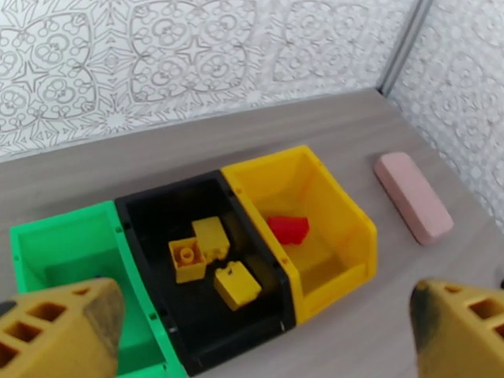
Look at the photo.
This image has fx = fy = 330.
the yellow bin at (x=285, y=183) left-right offset relative to the gripper = Right 3.2cm
fingers to the yellow bin at (x=285, y=183) forward along the gripper's axis = 30.3cm
